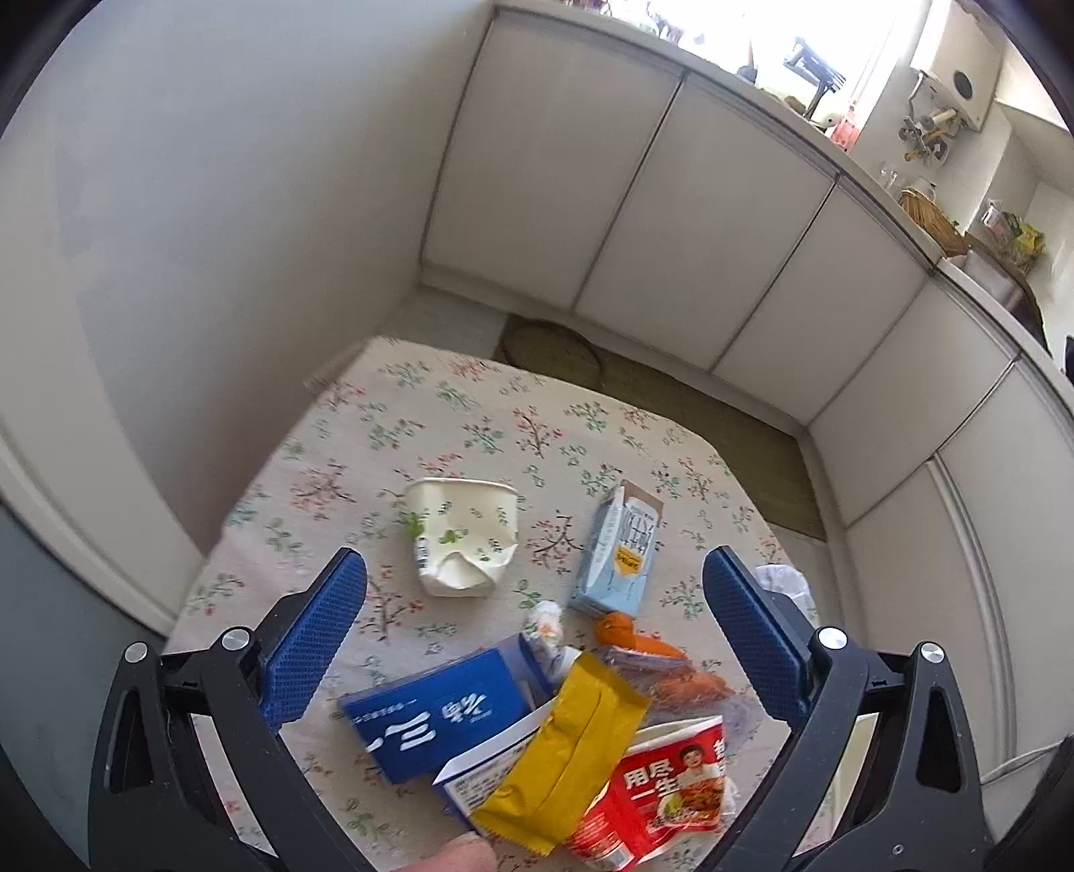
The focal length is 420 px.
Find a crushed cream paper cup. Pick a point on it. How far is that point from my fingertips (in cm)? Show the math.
Where the fingertips would meet: pixel (536, 546), depth ~ 13.1 cm
Crushed cream paper cup: pixel (464, 522), depth ~ 29.2 cm
Ahead = object depth - fingertip depth = 29.2 - 13.1 = 16.1 cm
Right of the fingertips ~ -5.2 cm
Down from the fingertips ~ 2.6 cm
Distance = sqrt(ahead**2 + right**2 + down**2) = sqrt(16.1**2 + (-5.2)**2 + 2.6**2) = 17.1 cm
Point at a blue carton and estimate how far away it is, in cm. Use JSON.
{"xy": [415, 722], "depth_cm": 18.7}
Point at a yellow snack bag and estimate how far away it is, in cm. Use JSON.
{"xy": [591, 725], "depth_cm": 20.0}
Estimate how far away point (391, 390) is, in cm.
39.0
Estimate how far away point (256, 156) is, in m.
0.258
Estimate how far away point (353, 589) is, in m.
0.097
